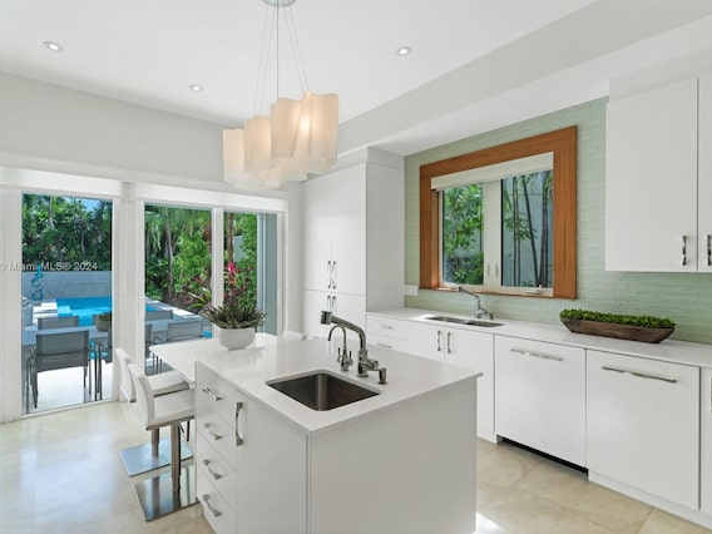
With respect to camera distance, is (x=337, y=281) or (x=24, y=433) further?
(x=337, y=281)

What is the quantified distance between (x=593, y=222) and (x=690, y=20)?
1.31 meters

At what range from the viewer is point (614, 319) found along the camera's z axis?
8.63ft

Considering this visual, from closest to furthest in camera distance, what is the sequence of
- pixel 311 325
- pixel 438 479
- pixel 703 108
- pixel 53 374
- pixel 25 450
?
pixel 438 479 < pixel 703 108 < pixel 25 450 < pixel 53 374 < pixel 311 325

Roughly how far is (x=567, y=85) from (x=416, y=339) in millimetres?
2180

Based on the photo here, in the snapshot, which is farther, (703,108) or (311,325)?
(311,325)

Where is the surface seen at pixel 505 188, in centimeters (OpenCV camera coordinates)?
(136, -72, 358)

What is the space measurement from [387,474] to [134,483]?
1.91m

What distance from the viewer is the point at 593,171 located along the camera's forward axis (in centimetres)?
294

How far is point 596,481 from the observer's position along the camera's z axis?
250cm

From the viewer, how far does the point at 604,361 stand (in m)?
2.39

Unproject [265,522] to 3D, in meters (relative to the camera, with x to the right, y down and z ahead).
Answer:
(-0.35, 0.96, 1.44)

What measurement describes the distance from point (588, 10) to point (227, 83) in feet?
8.60

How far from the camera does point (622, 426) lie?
2.33m

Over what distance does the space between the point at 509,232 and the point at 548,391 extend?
1480 mm

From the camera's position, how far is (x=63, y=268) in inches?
136

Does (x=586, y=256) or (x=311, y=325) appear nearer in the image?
(x=586, y=256)

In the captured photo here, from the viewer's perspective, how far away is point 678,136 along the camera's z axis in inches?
90.4

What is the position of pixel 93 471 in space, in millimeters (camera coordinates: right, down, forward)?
(-1752, 1365, 2485)

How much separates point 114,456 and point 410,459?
2371mm

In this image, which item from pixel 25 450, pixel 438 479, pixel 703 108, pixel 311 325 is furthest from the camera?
pixel 311 325

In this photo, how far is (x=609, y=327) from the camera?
260cm

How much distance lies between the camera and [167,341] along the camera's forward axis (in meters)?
4.02
